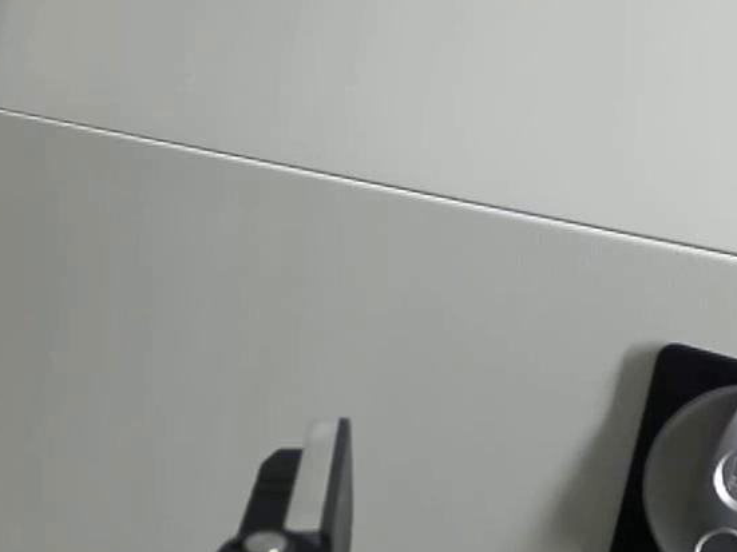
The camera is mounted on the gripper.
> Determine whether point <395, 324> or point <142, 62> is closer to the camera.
Point <395, 324>, by the look of it.
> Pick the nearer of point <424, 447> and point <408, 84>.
Should be point <424, 447>.
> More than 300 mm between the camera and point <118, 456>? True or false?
true
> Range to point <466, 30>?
Point <466, 30> sits about 482 mm away.
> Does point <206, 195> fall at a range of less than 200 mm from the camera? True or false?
false
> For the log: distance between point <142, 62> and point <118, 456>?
About 288 mm apart.
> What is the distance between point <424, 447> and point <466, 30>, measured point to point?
About 226 mm.
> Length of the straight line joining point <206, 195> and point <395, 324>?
About 141 mm apart.
